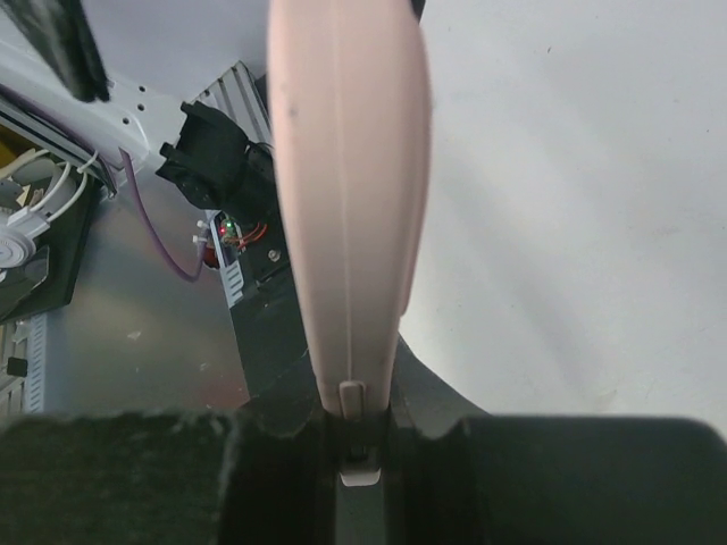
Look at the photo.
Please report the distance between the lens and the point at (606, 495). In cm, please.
The point at (606, 495) sits about 3.0 centimetres away.
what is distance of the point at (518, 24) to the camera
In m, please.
It's 0.473 metres away.
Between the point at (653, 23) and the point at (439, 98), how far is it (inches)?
It's about 8.0 inches.
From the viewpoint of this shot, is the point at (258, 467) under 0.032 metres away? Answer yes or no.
No
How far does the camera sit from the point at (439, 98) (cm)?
It's about 48.6 centimetres away.
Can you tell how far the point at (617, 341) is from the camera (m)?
Close to 0.322 metres.
